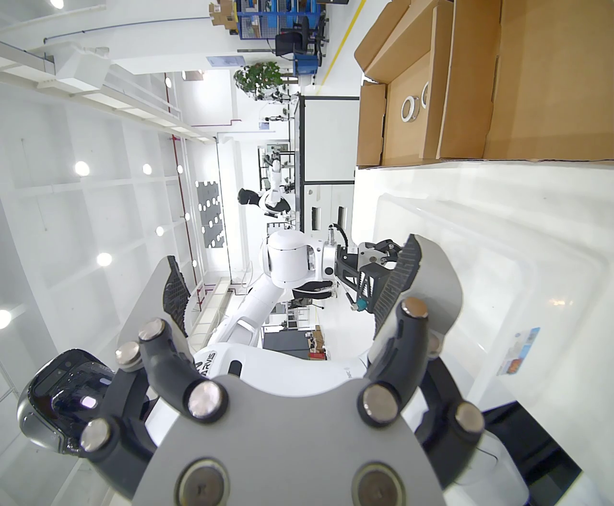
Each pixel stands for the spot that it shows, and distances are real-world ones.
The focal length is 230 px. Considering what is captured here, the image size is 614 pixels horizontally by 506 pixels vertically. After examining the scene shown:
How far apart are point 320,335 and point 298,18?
18.394 ft

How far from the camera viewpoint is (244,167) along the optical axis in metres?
6.26

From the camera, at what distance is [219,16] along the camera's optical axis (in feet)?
9.97

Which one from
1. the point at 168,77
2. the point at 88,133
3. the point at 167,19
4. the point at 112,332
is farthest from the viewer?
the point at 168,77

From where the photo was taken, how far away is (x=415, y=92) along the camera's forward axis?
0.46 meters

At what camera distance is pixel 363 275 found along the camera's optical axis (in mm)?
320

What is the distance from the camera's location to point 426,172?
0.43 m

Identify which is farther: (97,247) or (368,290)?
(97,247)

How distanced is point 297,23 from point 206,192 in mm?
4435

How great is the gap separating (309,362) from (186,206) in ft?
22.65

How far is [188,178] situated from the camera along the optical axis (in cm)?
633.1

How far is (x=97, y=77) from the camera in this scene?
3059 mm

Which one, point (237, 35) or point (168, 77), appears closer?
point (237, 35)

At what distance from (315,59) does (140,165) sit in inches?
161.86

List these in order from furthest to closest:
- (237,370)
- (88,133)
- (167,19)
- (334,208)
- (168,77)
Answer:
(168,77) → (88,133) → (167,19) → (334,208) → (237,370)

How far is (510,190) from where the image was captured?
0.865ft

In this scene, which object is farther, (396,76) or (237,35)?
(237,35)

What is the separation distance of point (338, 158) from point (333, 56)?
10.660ft

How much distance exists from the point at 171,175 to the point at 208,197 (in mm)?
1041

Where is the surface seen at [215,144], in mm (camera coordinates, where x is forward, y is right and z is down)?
(6144, -2119, -2748)

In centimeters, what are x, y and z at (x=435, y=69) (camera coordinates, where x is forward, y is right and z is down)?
(29.9, 19.9, -24.8)

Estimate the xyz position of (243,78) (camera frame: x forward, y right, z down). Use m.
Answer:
(4.105, -0.918, -3.076)

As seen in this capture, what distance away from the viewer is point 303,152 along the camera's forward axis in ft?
3.26
